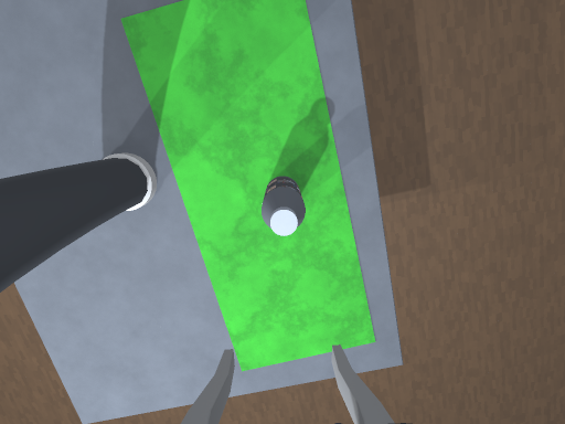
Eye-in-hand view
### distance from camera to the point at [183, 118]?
About 468 mm

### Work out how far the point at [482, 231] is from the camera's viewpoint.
About 1287 mm

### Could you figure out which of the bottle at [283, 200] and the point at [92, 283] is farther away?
The point at [92, 283]

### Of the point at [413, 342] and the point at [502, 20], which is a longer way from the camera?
The point at [413, 342]

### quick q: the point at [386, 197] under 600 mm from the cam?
No

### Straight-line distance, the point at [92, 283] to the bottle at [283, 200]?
About 408 mm

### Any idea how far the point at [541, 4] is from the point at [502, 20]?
About 137 mm

